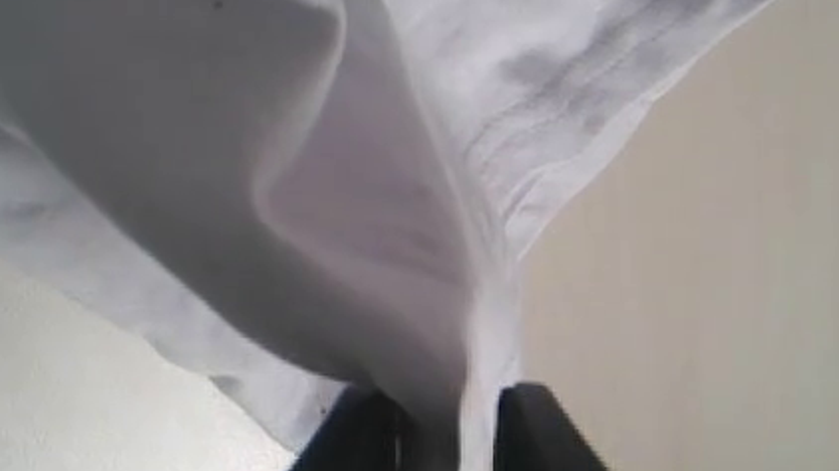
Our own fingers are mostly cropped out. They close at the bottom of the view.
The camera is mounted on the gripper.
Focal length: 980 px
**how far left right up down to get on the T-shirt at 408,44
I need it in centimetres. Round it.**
Left by 1 centimetre and up by 3 centimetres

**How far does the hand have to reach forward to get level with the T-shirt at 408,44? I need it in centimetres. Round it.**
About 9 centimetres

